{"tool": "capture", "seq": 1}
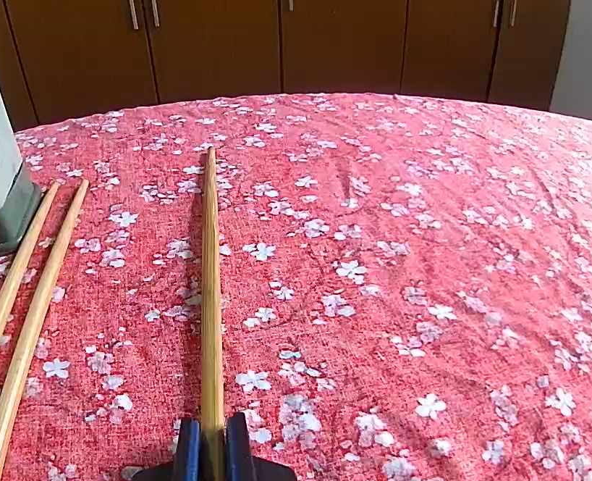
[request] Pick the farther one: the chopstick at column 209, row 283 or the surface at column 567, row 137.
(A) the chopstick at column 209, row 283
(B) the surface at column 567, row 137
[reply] B
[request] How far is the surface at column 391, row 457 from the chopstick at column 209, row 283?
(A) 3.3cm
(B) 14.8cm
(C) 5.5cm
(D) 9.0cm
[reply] D
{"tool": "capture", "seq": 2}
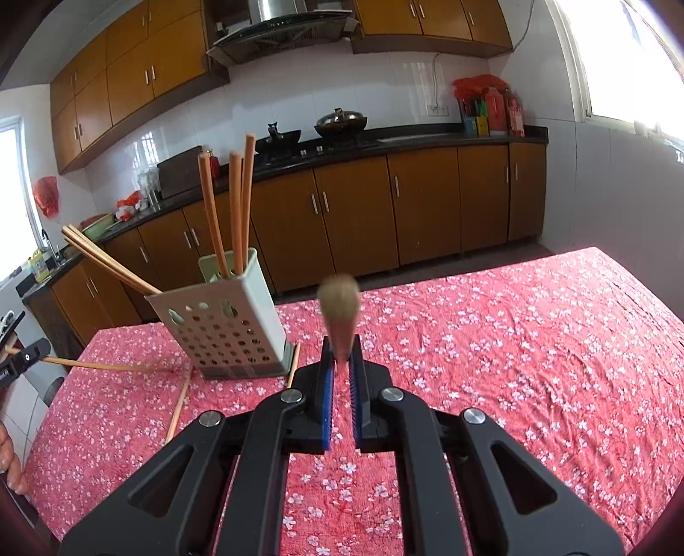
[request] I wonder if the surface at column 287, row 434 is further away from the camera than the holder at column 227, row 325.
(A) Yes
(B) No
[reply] B
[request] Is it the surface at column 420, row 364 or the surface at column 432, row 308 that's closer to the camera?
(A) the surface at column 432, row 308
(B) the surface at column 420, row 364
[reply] B
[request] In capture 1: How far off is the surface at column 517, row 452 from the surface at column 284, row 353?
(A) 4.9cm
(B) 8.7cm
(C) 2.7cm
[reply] B
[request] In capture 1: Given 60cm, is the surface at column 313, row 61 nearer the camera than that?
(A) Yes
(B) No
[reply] B
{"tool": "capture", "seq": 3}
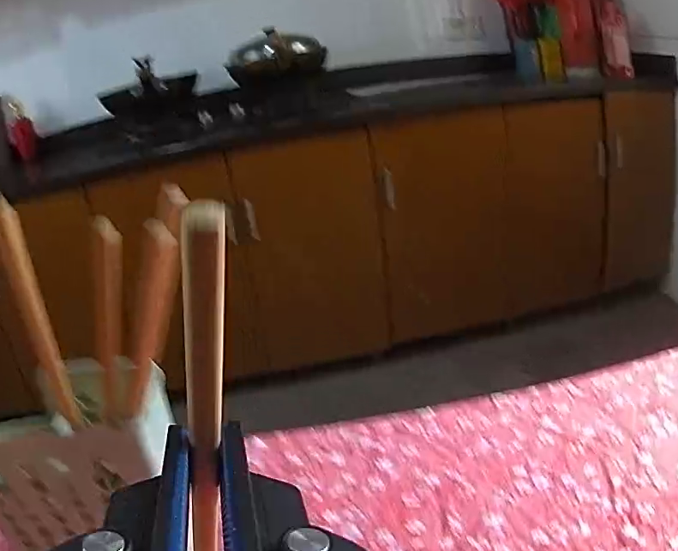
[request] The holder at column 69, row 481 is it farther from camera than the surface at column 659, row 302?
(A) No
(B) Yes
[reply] A
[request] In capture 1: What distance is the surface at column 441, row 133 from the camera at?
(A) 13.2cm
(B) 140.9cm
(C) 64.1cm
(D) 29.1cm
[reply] D
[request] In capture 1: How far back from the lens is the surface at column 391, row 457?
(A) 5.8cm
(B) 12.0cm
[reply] B
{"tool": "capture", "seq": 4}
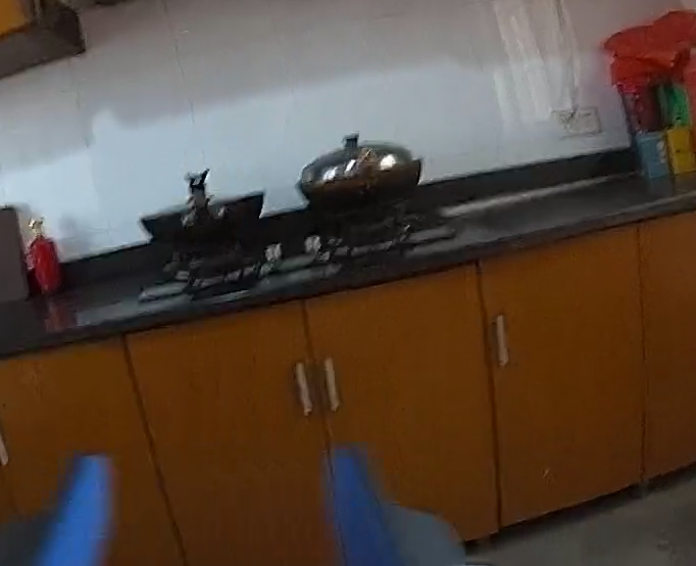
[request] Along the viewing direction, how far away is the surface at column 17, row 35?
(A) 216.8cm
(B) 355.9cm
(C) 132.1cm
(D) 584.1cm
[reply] C
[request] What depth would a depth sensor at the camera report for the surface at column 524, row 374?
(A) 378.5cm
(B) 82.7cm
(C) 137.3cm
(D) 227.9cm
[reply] C
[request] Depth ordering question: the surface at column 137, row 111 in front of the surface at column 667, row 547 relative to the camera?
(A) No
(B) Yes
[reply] A
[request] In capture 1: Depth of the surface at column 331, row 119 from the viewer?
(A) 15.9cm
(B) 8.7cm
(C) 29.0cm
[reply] C
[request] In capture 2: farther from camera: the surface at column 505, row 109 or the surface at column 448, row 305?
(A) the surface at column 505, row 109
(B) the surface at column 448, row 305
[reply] A
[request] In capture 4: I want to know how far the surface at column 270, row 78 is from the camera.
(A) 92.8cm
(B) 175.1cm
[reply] B
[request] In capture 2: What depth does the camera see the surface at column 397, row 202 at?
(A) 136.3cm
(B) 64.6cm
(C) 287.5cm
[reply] A
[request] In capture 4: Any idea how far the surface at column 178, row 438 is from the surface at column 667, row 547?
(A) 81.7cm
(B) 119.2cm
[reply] B
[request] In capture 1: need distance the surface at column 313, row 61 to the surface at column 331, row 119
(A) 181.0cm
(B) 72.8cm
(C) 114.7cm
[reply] C
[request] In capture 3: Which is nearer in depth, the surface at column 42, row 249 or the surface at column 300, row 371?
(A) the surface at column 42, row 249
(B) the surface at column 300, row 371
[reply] A
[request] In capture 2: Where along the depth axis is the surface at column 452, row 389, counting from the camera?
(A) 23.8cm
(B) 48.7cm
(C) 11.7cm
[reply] A
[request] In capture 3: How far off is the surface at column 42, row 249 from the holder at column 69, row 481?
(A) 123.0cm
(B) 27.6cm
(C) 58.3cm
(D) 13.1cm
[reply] A
